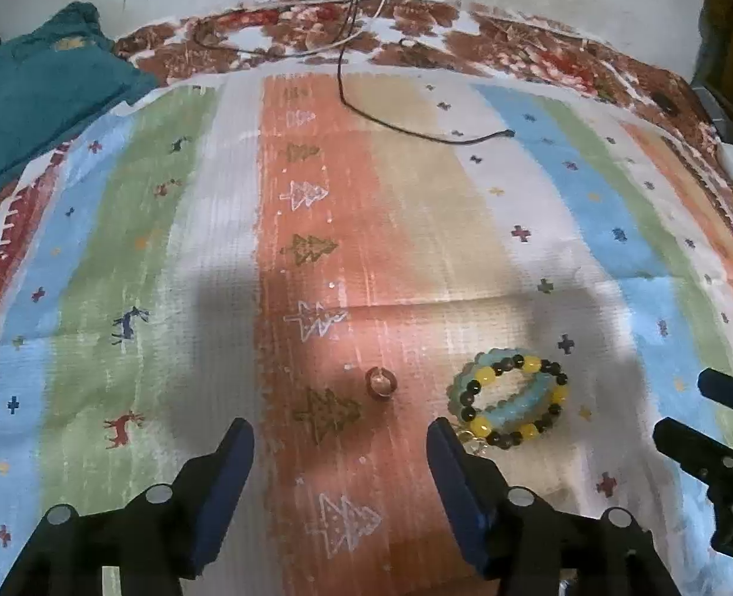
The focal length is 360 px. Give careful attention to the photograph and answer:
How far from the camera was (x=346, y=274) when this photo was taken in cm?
26.9

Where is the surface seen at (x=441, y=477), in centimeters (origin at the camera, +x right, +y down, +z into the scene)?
(2.3, 5.3, 9.7)

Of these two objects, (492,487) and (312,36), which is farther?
(312,36)

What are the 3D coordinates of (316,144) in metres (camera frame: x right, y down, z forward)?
(-0.050, -0.164, 0.357)

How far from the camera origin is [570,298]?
276 millimetres

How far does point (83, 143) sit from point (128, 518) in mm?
511

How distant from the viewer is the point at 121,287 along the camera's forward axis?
245 mm

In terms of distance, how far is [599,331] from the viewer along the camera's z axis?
26.2cm

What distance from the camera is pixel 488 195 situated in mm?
337

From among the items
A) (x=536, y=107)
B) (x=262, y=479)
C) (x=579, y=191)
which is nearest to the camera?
(x=262, y=479)

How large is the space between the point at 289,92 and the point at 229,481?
0.472 metres

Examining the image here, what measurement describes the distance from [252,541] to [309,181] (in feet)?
0.966

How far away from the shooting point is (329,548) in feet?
0.538

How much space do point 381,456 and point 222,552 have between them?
0.365 ft

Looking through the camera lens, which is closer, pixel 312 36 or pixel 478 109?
pixel 478 109

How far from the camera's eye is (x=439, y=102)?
0.438m

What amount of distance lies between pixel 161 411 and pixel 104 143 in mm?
384

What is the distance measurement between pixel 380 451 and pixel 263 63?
1.901 ft

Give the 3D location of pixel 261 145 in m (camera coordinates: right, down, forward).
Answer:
(-0.108, -0.165, 0.351)

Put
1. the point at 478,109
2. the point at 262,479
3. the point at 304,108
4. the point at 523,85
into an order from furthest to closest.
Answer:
the point at 523,85, the point at 478,109, the point at 304,108, the point at 262,479

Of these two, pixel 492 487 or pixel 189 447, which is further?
pixel 189 447

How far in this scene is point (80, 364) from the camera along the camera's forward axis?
208 millimetres

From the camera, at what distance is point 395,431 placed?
0.208 metres
